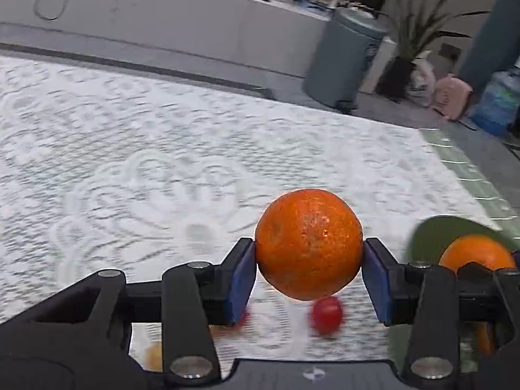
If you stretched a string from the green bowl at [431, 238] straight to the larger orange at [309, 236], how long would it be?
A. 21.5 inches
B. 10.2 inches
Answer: B
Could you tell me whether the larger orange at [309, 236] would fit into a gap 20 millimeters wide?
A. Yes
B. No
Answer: B
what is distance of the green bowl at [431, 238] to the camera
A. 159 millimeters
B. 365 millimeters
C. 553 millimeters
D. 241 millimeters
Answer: B
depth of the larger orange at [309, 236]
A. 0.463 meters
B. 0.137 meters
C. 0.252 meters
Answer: B
